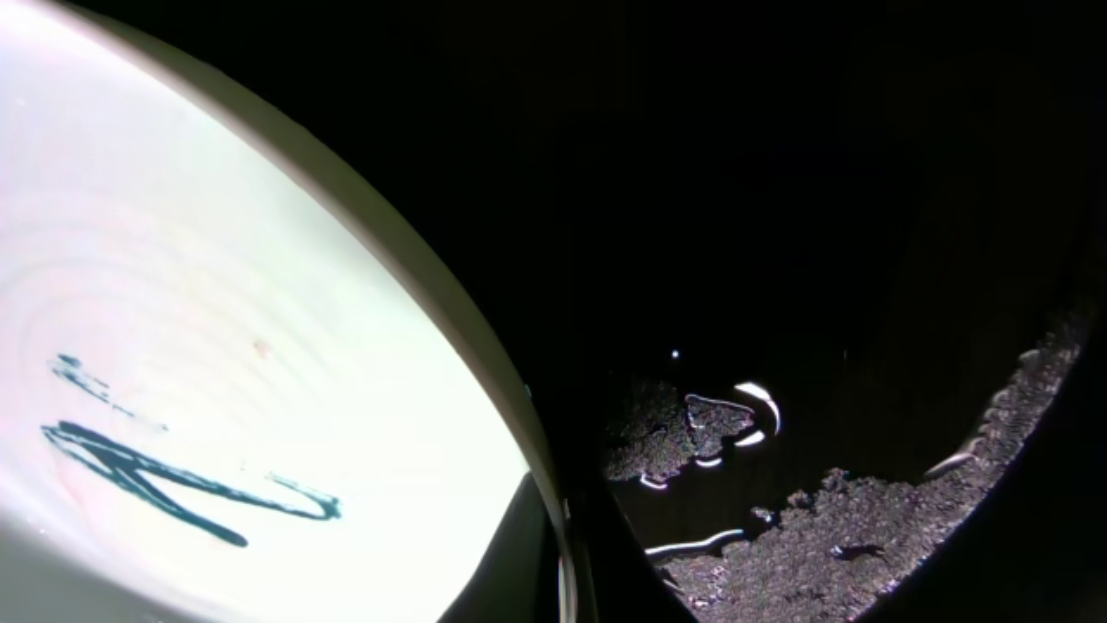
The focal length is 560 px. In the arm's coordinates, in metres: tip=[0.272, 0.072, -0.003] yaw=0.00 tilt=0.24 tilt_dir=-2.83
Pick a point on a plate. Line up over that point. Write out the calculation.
Plate: at (227, 346)
Going straight down, the gripper lands at: (558, 478)
Offset right in the picture ≈ -0.066 m
Offset up in the picture ≈ 0.017 m
Picture right, in the arm's axes = (cos(yaw), sin(yaw)) = (cos(0.00), sin(0.00)) = (1.000, 0.000)
Picture up, in the arm's axes = (-sin(yaw), cos(yaw)) = (0.000, 1.000)
Move = offset right × picture right + offset up × picture up = -0.066 × (1.000, 0.000) + 0.017 × (0.000, 1.000) = (-0.066, 0.017) m
New position = tip + move = (0.272, 0.072) + (-0.066, 0.017) = (0.206, 0.089) m
Distance to move = √((-0.066)² + 0.017²) = 0.068 m
Already lined up (within 0.02 m)? 0.068 ≥ 0.02, so no
